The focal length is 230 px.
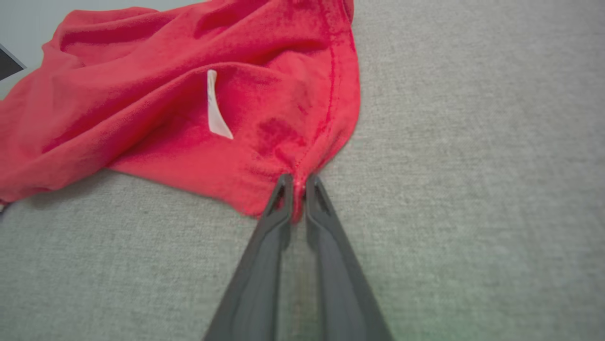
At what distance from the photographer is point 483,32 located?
0.473 ft

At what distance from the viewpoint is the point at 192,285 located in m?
0.093

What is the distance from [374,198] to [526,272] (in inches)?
2.17

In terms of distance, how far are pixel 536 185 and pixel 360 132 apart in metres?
0.073

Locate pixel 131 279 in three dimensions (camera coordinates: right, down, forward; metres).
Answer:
(-0.075, 0.050, 0.099)

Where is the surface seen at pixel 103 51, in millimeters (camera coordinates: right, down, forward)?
(-160, -93, 180)

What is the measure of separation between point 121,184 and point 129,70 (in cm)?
7.3

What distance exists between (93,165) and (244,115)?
0.090 m

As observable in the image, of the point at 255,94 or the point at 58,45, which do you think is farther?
the point at 58,45

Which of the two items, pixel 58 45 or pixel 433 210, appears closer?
pixel 433 210

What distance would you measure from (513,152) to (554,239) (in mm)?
37

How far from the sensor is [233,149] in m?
0.116

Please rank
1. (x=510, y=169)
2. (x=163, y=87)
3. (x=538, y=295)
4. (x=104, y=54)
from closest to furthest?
(x=538, y=295) < (x=510, y=169) < (x=163, y=87) < (x=104, y=54)

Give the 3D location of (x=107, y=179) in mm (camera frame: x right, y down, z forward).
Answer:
(-114, 7, 133)

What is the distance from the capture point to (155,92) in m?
0.121

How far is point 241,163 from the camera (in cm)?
11.0

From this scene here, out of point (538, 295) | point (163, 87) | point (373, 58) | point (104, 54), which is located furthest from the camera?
point (104, 54)

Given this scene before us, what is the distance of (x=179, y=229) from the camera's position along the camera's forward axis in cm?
10.6

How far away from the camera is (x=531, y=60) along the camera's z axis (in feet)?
0.403

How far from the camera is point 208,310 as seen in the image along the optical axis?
0.087 metres

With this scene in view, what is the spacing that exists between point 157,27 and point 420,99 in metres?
0.202

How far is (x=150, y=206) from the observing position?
11.6cm

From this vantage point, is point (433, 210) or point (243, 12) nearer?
point (433, 210)
